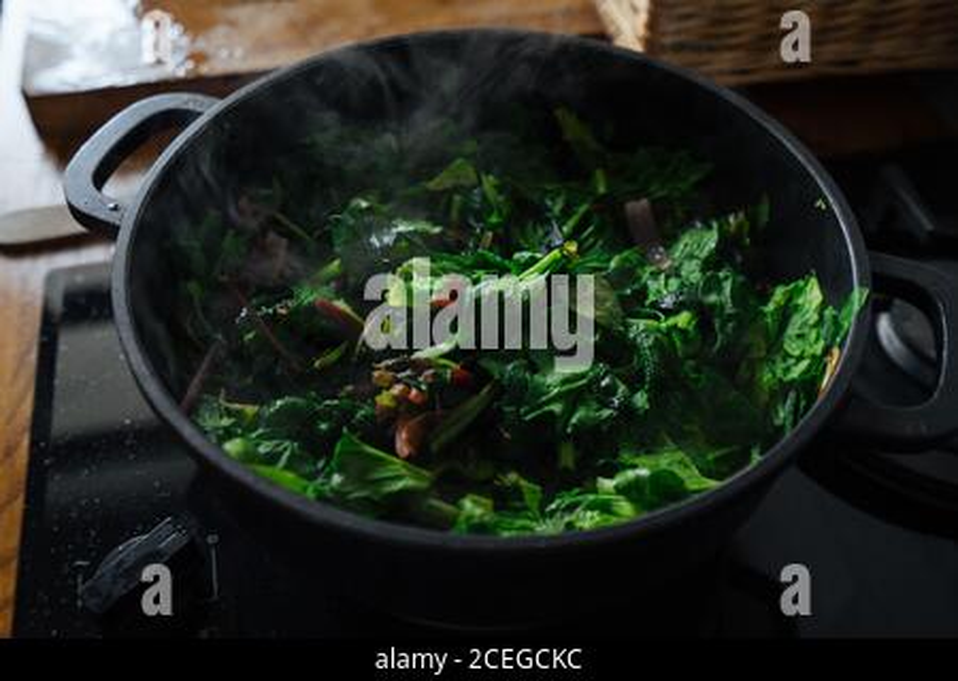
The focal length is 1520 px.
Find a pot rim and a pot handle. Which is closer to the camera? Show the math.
Pot rim: at (475, 539), depth: about 50.9 cm
Pot handle: at (118, 152), depth: about 64.5 cm
Compare the depths: 50.9 < 64.5
Closer to the camera: pot rim
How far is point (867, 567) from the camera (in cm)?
64.0
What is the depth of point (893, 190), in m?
0.751
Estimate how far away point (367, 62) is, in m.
0.682
